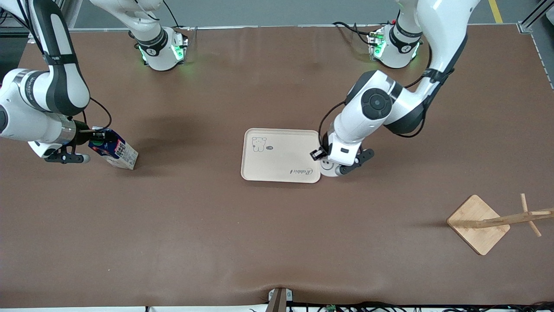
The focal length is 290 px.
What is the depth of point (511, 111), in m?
1.19
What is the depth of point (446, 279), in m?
0.97
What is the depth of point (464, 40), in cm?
60.6
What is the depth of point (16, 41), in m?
2.41
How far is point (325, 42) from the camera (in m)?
1.32
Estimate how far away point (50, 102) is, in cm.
64.9
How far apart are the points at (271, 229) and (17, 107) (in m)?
0.78
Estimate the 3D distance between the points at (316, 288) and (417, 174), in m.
0.57
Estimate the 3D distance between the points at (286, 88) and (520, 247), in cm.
103.5
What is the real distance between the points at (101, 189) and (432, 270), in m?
1.24
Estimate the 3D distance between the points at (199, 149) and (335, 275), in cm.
69.4
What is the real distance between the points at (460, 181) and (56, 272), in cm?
149.6
